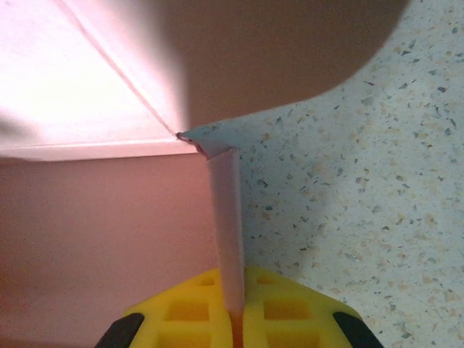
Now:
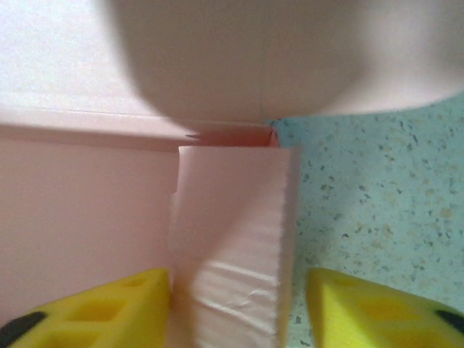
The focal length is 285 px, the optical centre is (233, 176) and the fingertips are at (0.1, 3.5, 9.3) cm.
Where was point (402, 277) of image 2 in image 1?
[451, 269]
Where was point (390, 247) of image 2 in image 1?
[436, 238]
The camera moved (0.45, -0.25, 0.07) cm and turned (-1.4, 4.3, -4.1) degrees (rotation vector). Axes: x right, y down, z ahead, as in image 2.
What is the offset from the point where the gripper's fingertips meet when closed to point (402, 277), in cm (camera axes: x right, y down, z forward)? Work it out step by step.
Same point in image 1: (451, 269)
Lens distortion: small
Corrected for the turn = (451, 269) rotated by (1.4, -4.3, 4.1) degrees = (411, 271)
Parallax in x = 411 - 402 = 9 px, too small to triangulate
Depth ≈ 11.4 cm
Right of the camera ≈ 6.9 cm
Down from the camera ≈ 4.1 cm
Offset = (right, down, depth) - fingertips = (6.9, 4.1, 11.4) - (0.1, 3.5, 9.3) = (6.8, 0.6, 2.1) cm
Would closing now pinch that exact spot? no
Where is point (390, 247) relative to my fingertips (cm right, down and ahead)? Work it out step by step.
Same point in image 1: (436, 238)
Lens distortion: small
Corrected for the turn = (436, 238) rotated by (1.4, -4.3, 4.1) degrees = (400, 241)
Parallax in x = 400 - 390 = 10 px
Pixels from centre = 400 - 233 = 167 px
Depth = (focal length × move right - pixels from centre × move ahead) / parallax = (285 × 0.45 - 167 × 0.07) / 10 = (128.25 - 11.69) / 10 = 116.56 / 10 = 11.7 cm
Right of the camera = (x - centre x) × depth / focal length = (390 - 233) × 11.7 / 285 = 6.4 cm
Down from the camera = (y - centre y) × depth / focal length = (247 - 176) × 11.7 / 285 = 2.9 cm
Offset = (right, down, depth) - fingertips = (6.4, 2.9, 11.7) - (0.1, 3.5, 9.3) = (6.3, -0.6, 2.4) cm
Would closing now pinch that exact spot? no
